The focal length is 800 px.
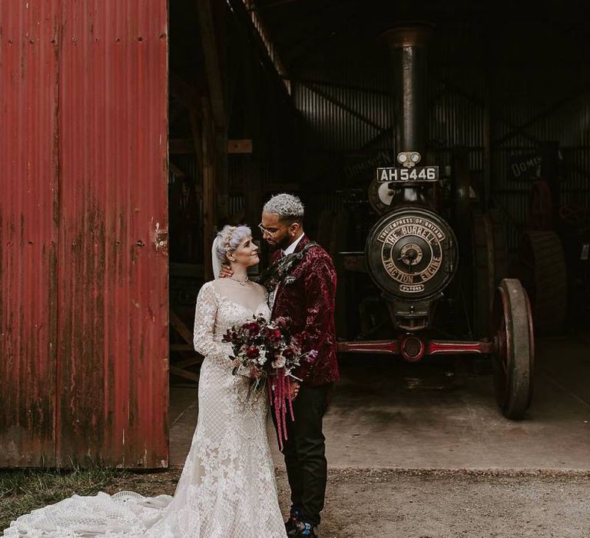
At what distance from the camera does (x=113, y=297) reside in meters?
5.25

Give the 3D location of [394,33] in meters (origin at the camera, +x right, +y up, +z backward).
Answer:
(0.90, 2.13, -7.25)

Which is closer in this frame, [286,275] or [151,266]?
[286,275]

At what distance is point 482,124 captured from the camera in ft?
56.0

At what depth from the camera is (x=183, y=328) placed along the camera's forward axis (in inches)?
328

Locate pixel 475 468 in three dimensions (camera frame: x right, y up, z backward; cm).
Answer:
(117, -129, -520)

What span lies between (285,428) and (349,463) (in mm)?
1757

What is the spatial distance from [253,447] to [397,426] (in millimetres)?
2834

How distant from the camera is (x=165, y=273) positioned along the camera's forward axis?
5.23 m

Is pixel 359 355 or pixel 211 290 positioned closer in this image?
pixel 211 290

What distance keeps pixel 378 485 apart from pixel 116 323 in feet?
6.46

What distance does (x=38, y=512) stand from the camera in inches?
165

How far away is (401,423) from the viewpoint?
654 centimetres

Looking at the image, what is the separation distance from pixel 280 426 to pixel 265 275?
76 cm

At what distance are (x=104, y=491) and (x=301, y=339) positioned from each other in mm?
1904

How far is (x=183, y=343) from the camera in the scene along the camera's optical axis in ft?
29.7

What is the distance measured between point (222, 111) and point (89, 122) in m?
3.41

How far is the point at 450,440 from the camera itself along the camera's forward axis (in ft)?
19.5

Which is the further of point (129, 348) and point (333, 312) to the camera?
point (129, 348)

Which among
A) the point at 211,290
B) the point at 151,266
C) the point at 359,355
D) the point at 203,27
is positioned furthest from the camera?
the point at 359,355

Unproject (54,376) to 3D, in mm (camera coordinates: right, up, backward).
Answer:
(-1575, -703, -5266)

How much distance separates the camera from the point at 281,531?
12.3 feet

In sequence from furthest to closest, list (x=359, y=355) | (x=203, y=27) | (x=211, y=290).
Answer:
(x=359, y=355)
(x=203, y=27)
(x=211, y=290)
